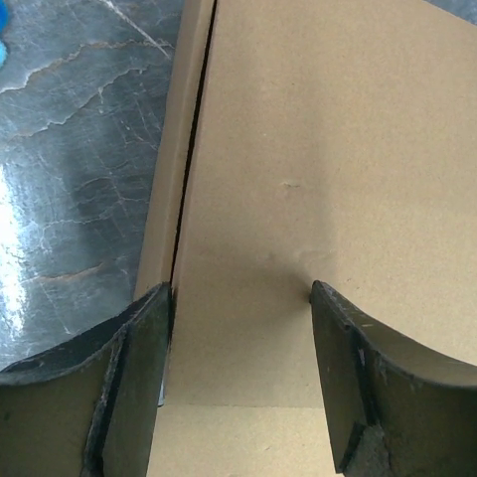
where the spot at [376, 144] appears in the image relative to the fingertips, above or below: above
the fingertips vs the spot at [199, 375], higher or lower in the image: higher
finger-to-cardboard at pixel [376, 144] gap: 9 centimetres
